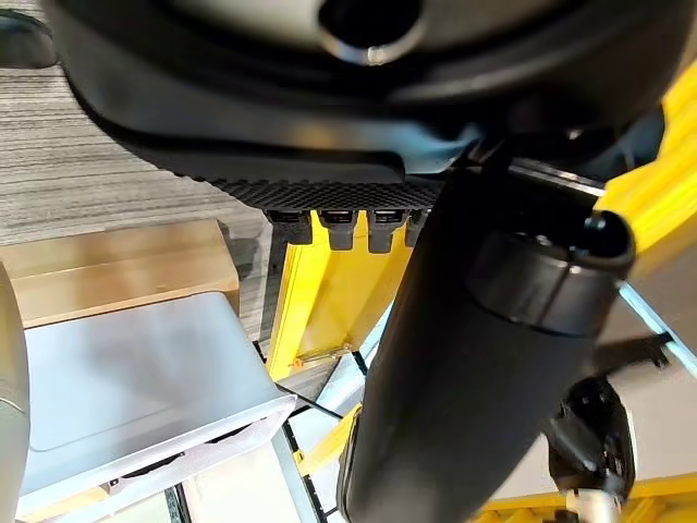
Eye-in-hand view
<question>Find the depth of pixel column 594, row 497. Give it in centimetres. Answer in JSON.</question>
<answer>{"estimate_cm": 34.6}</answer>
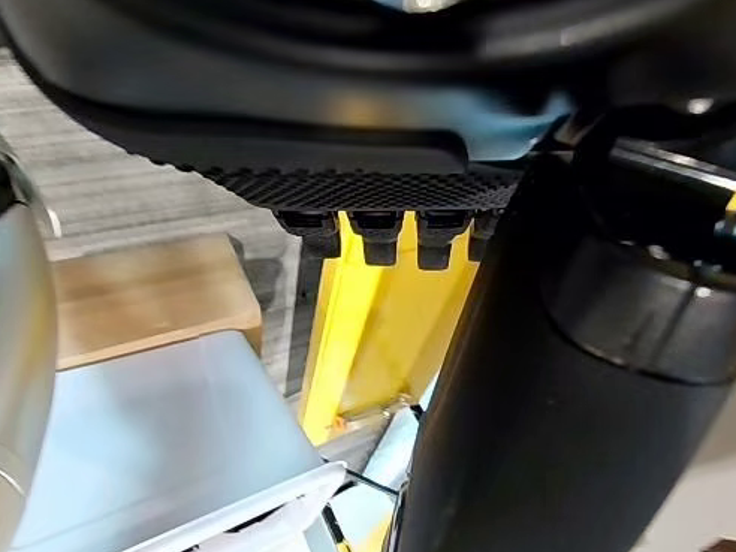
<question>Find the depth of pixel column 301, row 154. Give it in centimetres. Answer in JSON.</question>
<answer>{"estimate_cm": 6.2}</answer>
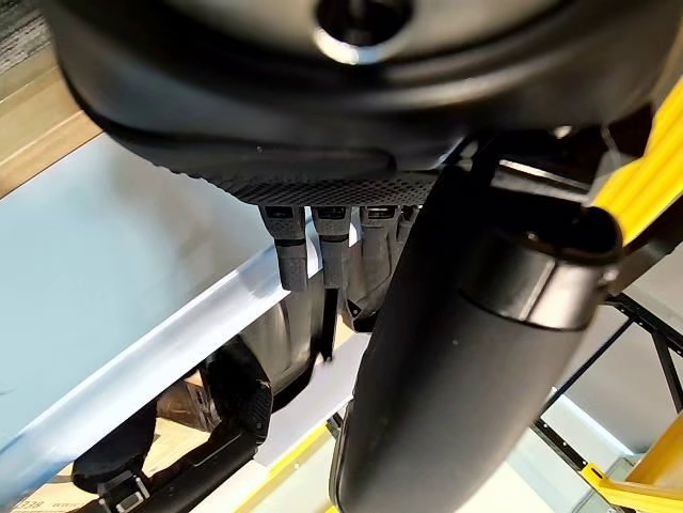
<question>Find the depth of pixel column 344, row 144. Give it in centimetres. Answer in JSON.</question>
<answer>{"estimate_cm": 6.1}</answer>
